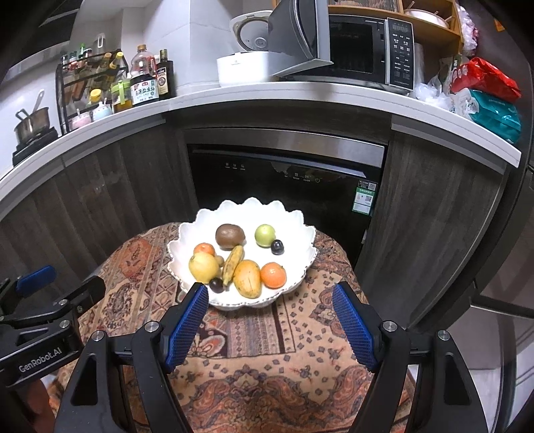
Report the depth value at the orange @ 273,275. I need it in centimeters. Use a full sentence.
The orange @ 273,275 sits 34.3 cm from the camera.
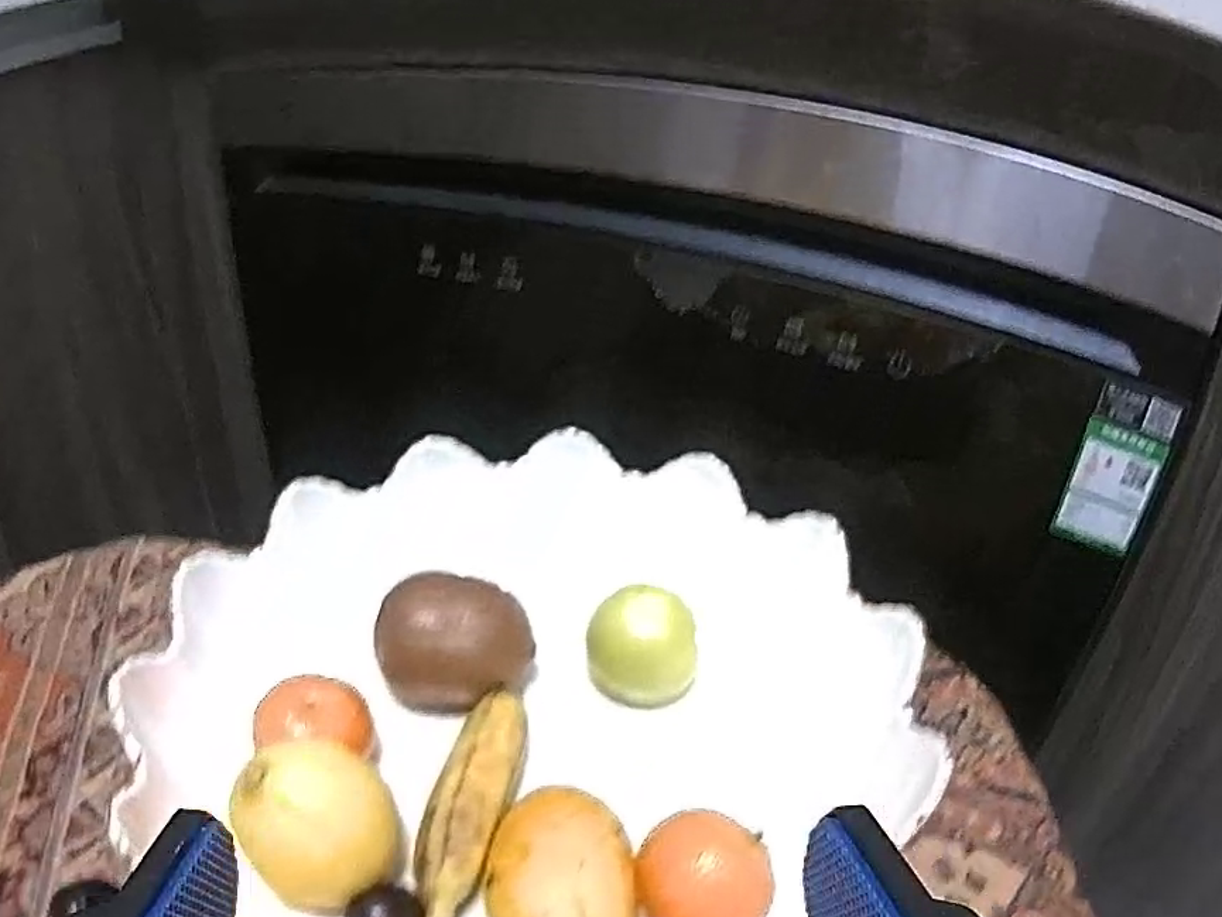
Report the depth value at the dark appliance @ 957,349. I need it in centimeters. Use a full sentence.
The dark appliance @ 957,349 sits 36.0 cm from the camera.
